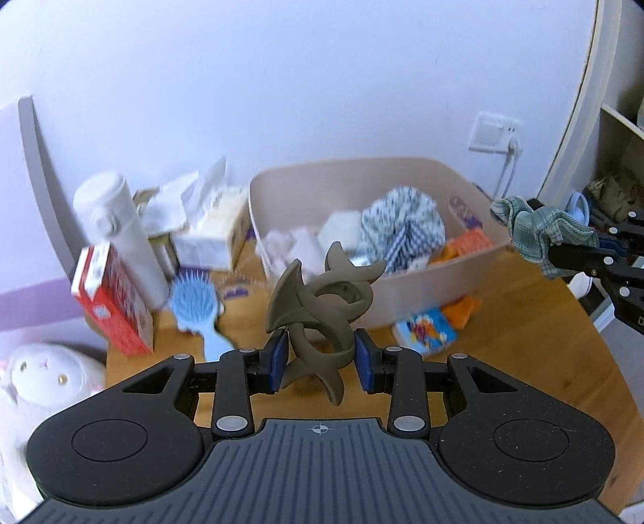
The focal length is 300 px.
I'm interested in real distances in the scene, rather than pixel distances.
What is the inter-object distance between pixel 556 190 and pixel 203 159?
0.996 meters

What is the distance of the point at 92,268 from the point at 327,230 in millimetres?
302

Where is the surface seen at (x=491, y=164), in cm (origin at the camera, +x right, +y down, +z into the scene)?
(41.5, -23.9, 61.1)

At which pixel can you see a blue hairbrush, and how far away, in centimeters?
(197, 310), 32.8 centimeters

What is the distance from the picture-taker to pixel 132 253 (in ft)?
0.916

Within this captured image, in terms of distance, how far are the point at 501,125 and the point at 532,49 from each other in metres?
0.212

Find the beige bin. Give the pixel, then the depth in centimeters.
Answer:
(422, 282), 28.2 centimeters

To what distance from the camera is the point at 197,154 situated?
1.382 ft

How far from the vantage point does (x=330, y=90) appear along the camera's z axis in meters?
0.408

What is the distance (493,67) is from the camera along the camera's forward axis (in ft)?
1.384

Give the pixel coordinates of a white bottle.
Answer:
(120,238)

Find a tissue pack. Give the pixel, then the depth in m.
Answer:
(209, 234), 0.360 m

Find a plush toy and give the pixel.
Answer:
(44, 375)

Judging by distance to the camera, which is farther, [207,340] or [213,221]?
[213,221]

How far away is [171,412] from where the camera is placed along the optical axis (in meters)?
0.060

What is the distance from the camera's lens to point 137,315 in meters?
0.289

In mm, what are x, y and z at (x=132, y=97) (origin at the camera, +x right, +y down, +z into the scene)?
(-266, -235, 316)

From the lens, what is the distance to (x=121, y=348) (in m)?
0.280

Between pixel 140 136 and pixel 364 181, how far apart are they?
0.347 m

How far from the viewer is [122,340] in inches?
10.70

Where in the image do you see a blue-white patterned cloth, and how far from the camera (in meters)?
(402, 230), 0.331 meters

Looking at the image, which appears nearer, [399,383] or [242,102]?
[399,383]
